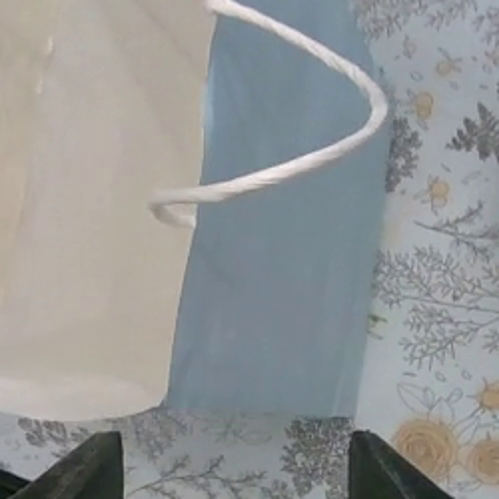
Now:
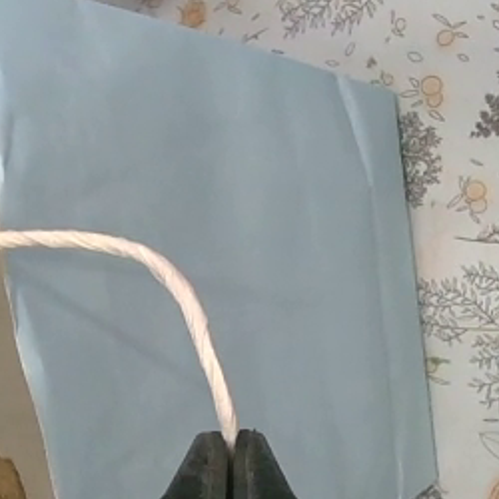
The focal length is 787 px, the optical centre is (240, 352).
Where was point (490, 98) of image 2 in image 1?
[467, 121]
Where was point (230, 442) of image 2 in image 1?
moved
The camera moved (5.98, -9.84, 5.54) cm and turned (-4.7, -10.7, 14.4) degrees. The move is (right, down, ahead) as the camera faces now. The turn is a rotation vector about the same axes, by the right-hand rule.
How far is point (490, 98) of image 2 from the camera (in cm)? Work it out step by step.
Match in image 1: (467, 121)
Lens distortion: small
Without the rotation = (467, 121) rotated by (4.7, 10.7, -14.4) degrees = (564, -44)
Parallax in y = -44 - 98 = -142 px
Pixels from centre = -44 - 352 = -396 px
Depth = (focal length · move down - pixels from centre · move ahead) / parallax = (787 · (-9.84) - (-396) · 5.54) / (-142) = (-7744.08 - (-2193.84)) / (-142) = -5550.24 / (-142) = 39.1 cm
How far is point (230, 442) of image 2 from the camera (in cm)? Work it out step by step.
Match in image 1: it moved, so can't triangulate
Depth ≈ 14.2 cm
